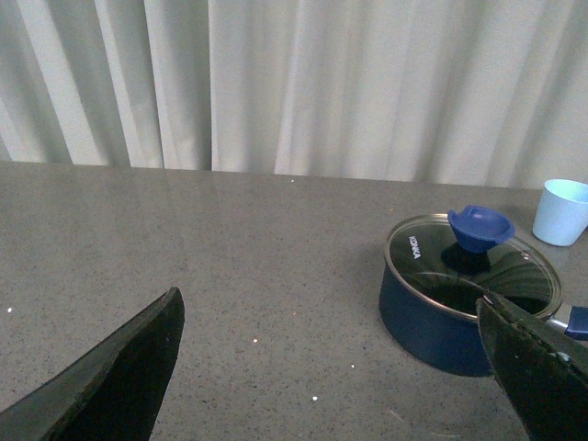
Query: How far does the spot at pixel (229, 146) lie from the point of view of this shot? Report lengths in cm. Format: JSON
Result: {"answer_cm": 70.8}
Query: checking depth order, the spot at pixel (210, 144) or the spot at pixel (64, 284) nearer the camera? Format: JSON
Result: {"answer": "spot at pixel (64, 284)"}
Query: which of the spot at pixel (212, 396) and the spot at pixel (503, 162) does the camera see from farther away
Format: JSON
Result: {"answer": "spot at pixel (503, 162)"}
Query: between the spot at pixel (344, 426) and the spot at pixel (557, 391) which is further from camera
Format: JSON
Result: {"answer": "spot at pixel (344, 426)"}
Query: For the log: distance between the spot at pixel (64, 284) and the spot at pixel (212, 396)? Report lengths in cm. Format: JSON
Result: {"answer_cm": 26.5}
